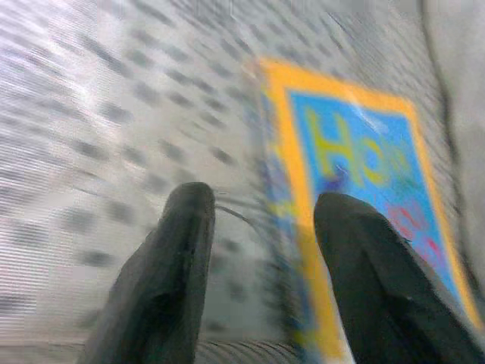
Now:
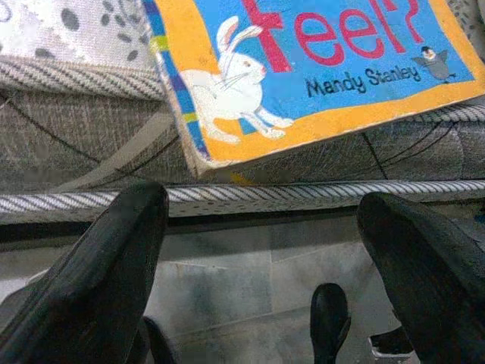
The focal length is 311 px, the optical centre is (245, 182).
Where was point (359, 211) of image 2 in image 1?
on the gripper
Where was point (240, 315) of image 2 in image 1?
out of view
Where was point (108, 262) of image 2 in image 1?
on the gripper
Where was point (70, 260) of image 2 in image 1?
on the gripper
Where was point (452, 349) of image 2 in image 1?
on the gripper
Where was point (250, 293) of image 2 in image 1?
out of view
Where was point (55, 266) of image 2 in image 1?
on the gripper
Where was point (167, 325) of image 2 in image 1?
out of view
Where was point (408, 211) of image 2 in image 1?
on the gripper
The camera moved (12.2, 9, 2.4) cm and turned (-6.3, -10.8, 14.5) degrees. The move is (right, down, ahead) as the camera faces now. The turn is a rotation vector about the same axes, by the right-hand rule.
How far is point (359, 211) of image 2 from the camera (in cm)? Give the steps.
Same point in image 1: it moves with the camera, so can't triangulate
Estimated depth ~ 10.4 cm
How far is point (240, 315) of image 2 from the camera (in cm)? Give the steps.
Same point in image 1: out of view, so can't triangulate
Estimated depth ~ 59.7 cm
